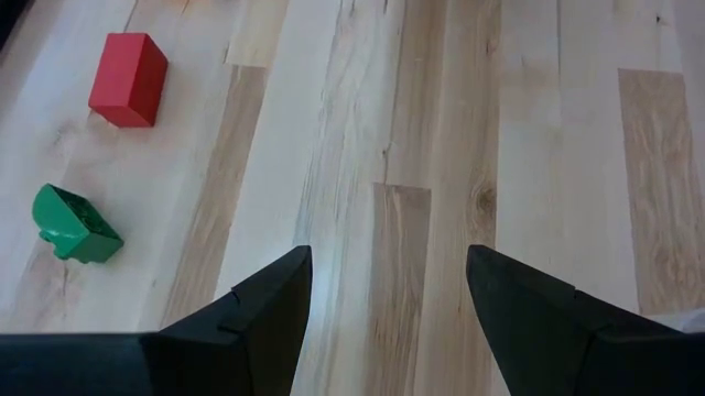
What's the range from the camera to the green block at <75, 224>?
21.1 centimetres
Calculate the distance from the red block at <128, 78> to the green block at <75, 224>.
10.5 centimetres
How much length does the green block at <75, 224> have?
5.7 centimetres
What distance separates the red block at <128, 78> from the camera?
24.3 centimetres
